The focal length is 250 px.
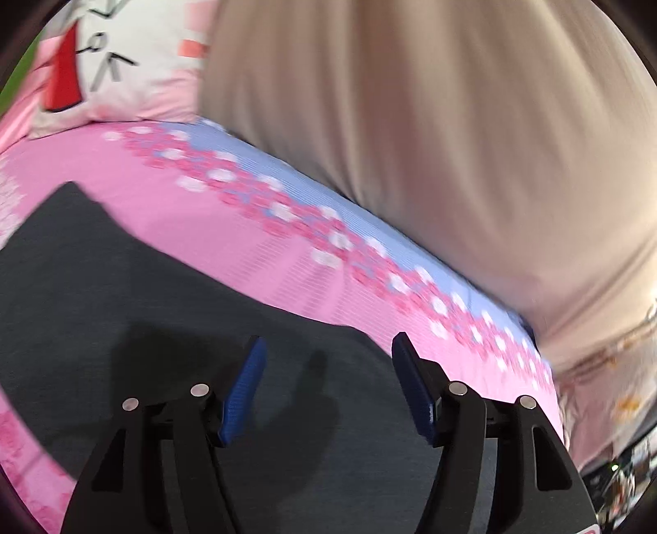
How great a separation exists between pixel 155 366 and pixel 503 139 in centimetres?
46.1

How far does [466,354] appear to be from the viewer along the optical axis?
341mm

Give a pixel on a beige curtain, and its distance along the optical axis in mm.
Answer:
(431, 144), 316 mm

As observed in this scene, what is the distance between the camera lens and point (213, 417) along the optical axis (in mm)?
64

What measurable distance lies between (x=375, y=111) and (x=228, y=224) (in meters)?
0.269

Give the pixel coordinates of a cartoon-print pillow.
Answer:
[123,62]

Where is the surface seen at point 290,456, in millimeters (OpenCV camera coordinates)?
(-25, 118, 133)

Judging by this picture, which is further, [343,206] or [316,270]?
[343,206]

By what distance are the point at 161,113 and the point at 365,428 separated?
565mm

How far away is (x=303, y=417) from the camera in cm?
15.6

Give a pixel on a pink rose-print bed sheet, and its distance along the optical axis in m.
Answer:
[230, 230], 0.256 m

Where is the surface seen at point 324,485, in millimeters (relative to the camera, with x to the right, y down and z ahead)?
(-4, 142, 128)

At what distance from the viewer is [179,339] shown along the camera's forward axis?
0.481 ft

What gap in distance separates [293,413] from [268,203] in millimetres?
267

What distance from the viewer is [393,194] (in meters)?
0.420

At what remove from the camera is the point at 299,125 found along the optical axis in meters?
0.382

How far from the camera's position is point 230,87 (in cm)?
35.5

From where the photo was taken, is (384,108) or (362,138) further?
(362,138)

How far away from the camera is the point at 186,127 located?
1.192 ft

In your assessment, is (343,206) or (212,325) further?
(343,206)
